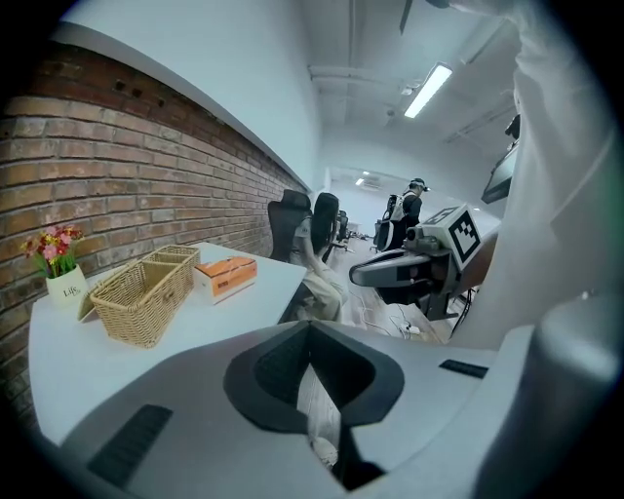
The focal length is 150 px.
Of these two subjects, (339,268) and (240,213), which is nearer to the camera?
(240,213)

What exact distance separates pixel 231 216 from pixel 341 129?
3313 millimetres

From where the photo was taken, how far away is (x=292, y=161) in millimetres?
1511

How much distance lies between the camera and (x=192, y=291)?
0.32m

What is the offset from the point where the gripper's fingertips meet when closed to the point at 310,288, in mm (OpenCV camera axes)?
(-8, 237, 971)

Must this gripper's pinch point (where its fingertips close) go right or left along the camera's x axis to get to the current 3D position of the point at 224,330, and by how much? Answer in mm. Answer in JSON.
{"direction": "left", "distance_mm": 177}

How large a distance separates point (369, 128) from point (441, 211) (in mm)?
3767

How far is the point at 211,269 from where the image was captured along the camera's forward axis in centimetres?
30.9

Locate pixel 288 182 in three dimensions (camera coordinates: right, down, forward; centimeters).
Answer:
(-31.1, -94.3, 192.7)

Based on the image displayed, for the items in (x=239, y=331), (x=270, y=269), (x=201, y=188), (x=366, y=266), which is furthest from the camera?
(x=201, y=188)

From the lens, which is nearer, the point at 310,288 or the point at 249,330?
the point at 249,330

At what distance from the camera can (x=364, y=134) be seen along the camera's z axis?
2657mm

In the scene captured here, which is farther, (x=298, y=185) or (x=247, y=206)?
(x=298, y=185)

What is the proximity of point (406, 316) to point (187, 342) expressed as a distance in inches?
81.43

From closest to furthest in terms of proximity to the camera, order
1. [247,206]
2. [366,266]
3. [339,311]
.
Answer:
[366,266] < [339,311] < [247,206]

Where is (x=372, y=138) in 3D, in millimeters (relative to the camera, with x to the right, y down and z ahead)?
(1376, -2464, 2644)

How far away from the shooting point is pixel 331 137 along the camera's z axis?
110.47 inches

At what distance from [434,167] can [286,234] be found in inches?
145.68

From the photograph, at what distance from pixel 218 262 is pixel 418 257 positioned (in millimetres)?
413

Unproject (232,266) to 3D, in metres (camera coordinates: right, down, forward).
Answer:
(-0.201, 0.042, 0.354)

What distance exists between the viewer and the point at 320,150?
2.91 m

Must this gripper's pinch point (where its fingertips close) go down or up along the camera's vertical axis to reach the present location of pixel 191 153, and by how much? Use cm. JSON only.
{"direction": "up", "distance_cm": 51.9}

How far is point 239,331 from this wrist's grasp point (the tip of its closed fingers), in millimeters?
233

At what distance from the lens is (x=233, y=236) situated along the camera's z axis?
1019mm

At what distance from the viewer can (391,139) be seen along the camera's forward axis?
2.56 metres

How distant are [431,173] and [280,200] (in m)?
3.37

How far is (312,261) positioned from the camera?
45.60 inches
